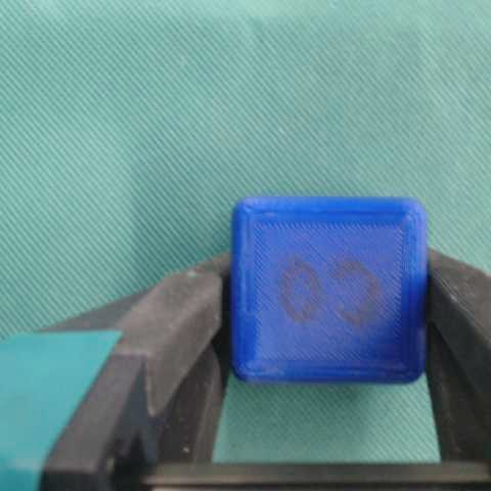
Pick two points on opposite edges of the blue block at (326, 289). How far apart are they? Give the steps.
True size ~ 4.1 cm
Edges: (231, 289), (424, 290)
Size in pixels = sqrt((424 - 231)**2 + (290 - 289)**2) = 193 px
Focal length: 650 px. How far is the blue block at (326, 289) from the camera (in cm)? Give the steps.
Distance = focal length * true size / size in pixels = 650 * 4.1 / 193 = 13.8 cm
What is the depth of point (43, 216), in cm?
17.8
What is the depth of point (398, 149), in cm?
17.9
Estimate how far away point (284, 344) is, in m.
0.136
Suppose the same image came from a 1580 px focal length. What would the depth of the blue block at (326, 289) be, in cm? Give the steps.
Distance = focal length * true size / size in pixels = 1580 * 4.1 / 193 = 33.6 cm
